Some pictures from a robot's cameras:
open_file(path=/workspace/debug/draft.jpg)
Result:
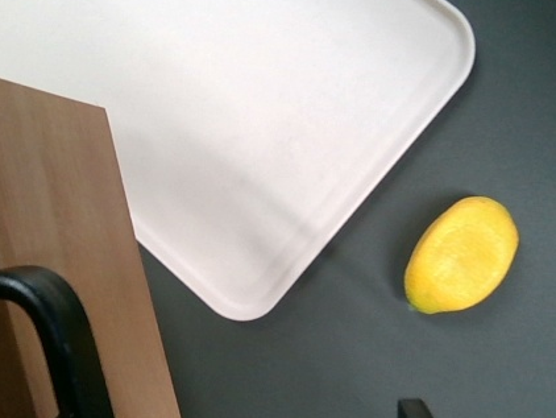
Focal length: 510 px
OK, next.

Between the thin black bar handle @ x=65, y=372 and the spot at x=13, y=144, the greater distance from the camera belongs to the spot at x=13, y=144.
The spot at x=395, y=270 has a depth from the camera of 36.4 centimetres.
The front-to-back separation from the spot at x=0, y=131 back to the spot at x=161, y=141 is 22.4 centimetres.
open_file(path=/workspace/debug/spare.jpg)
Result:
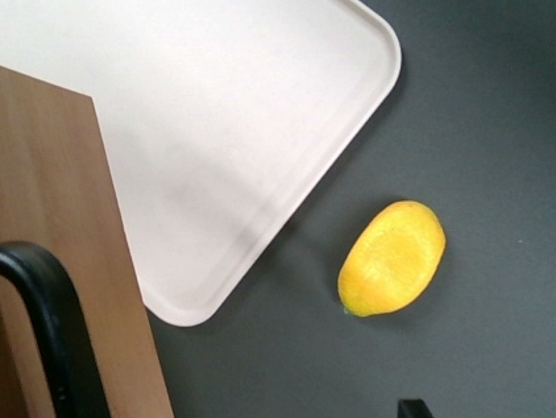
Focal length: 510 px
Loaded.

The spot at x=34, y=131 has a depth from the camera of 18.8 centimetres.
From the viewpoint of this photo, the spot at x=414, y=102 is 35.2 centimetres away.
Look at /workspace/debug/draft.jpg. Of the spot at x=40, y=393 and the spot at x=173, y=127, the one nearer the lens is the spot at x=40, y=393.
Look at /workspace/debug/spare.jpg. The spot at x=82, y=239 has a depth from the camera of 19.5 centimetres.
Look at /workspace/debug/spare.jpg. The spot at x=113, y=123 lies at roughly 39.7 centimetres from the camera.
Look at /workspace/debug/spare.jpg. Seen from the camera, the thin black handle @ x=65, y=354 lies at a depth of 11.4 centimetres.
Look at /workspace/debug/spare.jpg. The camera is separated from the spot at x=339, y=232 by 36.8 centimetres.
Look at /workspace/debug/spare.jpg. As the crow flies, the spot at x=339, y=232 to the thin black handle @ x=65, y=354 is 27.1 centimetres.
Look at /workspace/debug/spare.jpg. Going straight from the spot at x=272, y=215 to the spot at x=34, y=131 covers 20.8 centimetres.
